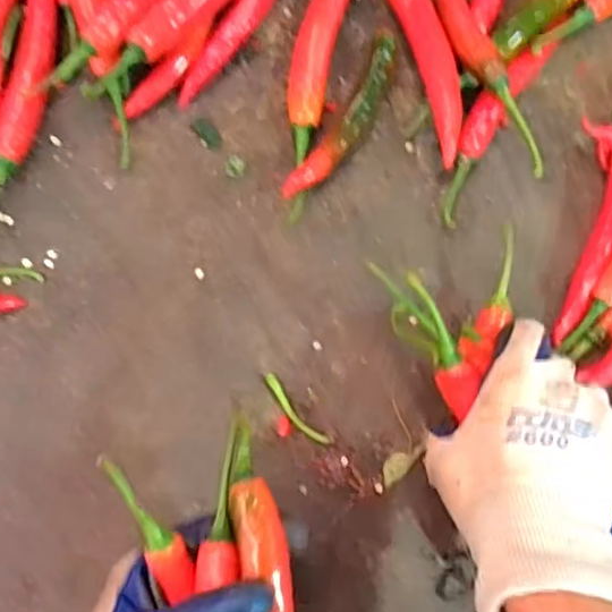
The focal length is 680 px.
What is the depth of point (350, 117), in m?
0.398
